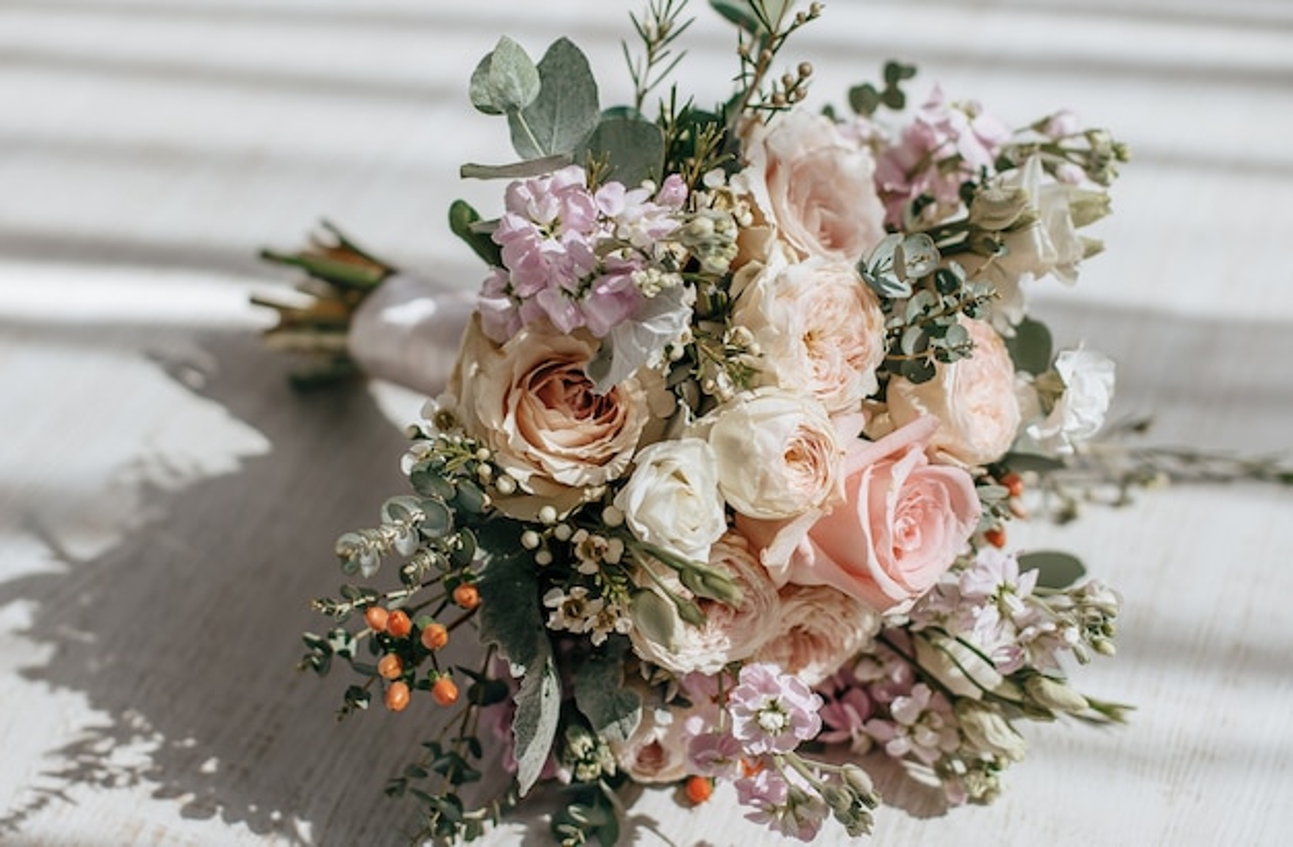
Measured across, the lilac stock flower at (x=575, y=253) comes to 6 cm.
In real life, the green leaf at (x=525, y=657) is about 8 cm long.
